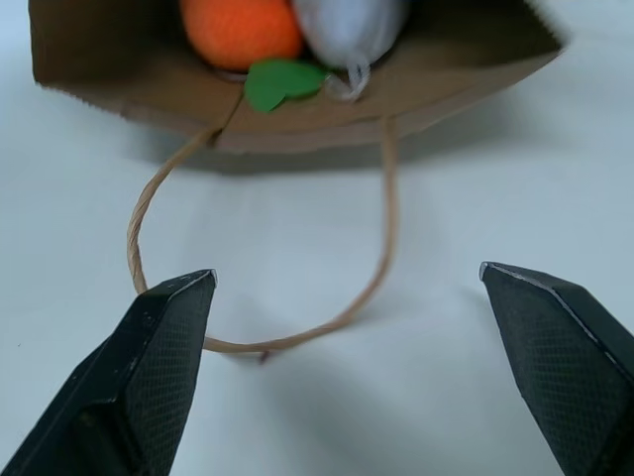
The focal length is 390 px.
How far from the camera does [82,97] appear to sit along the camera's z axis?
148mm

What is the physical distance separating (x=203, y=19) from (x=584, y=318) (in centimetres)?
18.1

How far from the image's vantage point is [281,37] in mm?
176

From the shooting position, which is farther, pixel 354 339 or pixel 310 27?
pixel 310 27

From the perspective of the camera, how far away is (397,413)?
0.108m

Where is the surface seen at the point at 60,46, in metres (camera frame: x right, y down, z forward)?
(-0.091, -0.071, 0.144)

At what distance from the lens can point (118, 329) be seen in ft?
0.221

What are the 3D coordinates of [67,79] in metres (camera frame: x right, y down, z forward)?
(-0.091, -0.060, 0.148)

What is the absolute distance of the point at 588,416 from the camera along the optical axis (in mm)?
63

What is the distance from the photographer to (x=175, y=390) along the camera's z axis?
7.4cm

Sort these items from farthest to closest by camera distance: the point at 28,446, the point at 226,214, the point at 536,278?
the point at 226,214 → the point at 536,278 → the point at 28,446

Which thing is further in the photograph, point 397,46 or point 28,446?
point 397,46

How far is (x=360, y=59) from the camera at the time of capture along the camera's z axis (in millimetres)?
167

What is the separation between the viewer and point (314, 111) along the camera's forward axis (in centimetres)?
16.2

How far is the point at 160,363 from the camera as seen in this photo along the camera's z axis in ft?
0.223

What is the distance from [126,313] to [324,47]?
14.2 cm

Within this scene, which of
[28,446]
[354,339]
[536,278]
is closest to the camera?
[28,446]

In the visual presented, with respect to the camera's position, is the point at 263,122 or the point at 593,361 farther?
the point at 263,122

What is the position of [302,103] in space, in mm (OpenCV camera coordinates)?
(-2, -57, 168)

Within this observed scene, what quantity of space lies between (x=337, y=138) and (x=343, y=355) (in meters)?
0.079

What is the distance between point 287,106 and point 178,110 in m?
0.045

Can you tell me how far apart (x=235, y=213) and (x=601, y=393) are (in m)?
0.135
